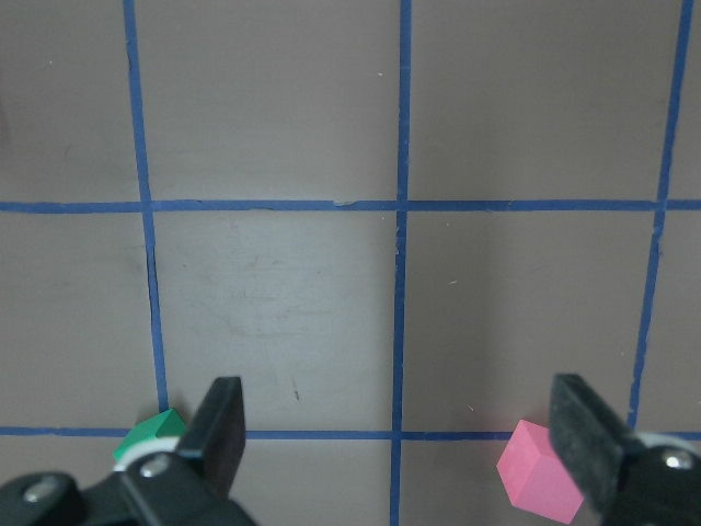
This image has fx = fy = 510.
The estimated depth of the spot at pixel x=216, y=214 from the camera is 18.8 inches.
Taking depth into account, the spot at pixel x=302, y=45 and the spot at pixel x=618, y=260 are 13.7 inches apart.
The range offset of the spot at pixel x=134, y=365 beyond the spot at pixel x=302, y=45 is 2.7 inches.
Depth comparison of the spot at pixel x=193, y=411 and the spot at pixel x=662, y=482: the farther is the spot at pixel x=193, y=411.
The spot at pixel x=618, y=260 sits 19.0 inches from the camera.
The 3D distance between the spot at pixel x=662, y=482 and the spot at pixel x=134, y=365 comes to 20.0 inches.
